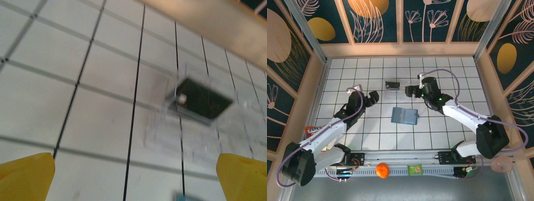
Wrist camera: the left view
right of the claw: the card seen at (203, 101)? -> yes
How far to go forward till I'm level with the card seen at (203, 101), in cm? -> 15.5 cm
